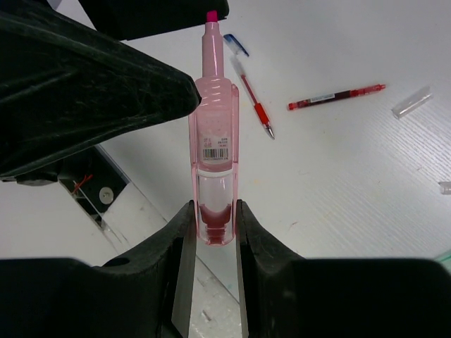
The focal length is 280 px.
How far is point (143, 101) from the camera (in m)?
0.089
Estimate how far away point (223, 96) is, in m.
0.141
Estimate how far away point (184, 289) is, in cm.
9.9
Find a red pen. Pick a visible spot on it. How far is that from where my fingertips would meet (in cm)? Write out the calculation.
Where the fingertips would meet: at (217, 207), depth ≈ 14.9 cm
Red pen: at (354, 93), depth ≈ 33.9 cm
Forward = object depth - fingertip depth = 33.9 - 14.9 = 19.0 cm
Right of the fingertips ≈ 16.2 cm
Down from the fingertips ≈ -11.5 cm
Distance = sqrt(forward^2 + right^2 + down^2) = sqrt(19.0^2 + 16.2^2 + (-11.5)^2) = 27.5 cm
